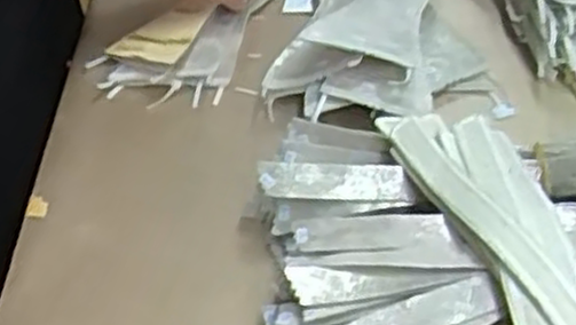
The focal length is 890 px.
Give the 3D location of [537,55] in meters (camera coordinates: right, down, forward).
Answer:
(0.156, -0.067, 0.552)

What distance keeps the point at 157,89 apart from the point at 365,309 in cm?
24.6

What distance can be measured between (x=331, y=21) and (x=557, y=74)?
14.4cm

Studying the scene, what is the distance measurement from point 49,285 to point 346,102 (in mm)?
195

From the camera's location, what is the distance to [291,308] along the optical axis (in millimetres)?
386

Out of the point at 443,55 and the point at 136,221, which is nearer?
the point at 136,221

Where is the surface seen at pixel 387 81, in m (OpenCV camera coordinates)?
(0.058, -0.047, 0.513)

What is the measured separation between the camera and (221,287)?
43.5 centimetres

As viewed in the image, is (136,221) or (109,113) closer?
(136,221)

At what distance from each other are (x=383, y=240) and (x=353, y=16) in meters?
0.183

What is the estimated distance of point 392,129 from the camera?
46.0 centimetres

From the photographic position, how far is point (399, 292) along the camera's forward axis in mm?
379

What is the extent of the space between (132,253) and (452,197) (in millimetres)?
164

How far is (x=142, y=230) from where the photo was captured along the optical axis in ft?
1.535

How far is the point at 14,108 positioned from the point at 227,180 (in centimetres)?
17.9

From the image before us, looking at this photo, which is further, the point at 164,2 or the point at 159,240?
the point at 164,2

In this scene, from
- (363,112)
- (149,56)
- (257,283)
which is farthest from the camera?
(149,56)

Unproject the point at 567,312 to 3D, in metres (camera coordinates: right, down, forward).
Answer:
(0.110, 0.059, 0.352)

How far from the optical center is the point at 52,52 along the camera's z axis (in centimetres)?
58.5

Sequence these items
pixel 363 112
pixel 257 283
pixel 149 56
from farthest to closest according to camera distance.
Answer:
pixel 149 56, pixel 363 112, pixel 257 283

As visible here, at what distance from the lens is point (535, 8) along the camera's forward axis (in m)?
0.569

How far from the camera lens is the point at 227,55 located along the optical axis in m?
0.578

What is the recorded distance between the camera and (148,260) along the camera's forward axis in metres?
0.449
